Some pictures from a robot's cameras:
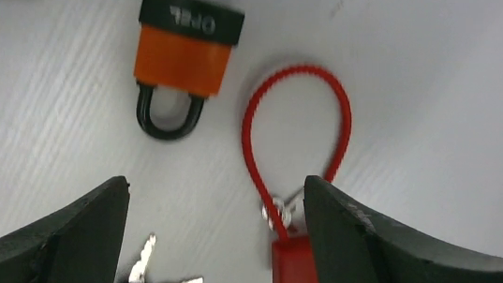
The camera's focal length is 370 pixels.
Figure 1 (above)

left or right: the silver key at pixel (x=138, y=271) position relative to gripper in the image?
Left.
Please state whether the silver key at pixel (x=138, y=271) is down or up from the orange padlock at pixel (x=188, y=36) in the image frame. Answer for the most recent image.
Down.
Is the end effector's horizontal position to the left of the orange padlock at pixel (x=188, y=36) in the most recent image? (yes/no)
No.
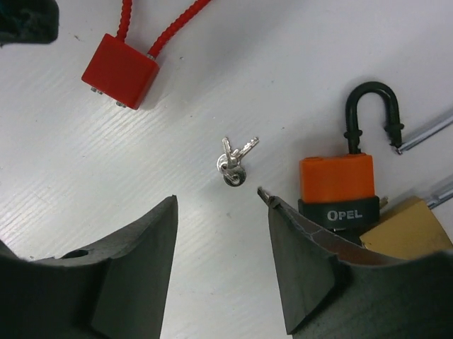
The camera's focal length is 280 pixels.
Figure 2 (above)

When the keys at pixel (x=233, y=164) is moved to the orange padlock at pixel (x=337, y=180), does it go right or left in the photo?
Right.
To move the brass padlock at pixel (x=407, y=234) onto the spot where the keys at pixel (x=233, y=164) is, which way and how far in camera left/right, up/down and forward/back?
108 mm to the left, 43 mm up, 12 mm forward.
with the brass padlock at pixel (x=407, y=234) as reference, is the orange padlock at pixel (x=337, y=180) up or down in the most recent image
Up.
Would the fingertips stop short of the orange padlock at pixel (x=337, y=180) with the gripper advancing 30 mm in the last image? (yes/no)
No.
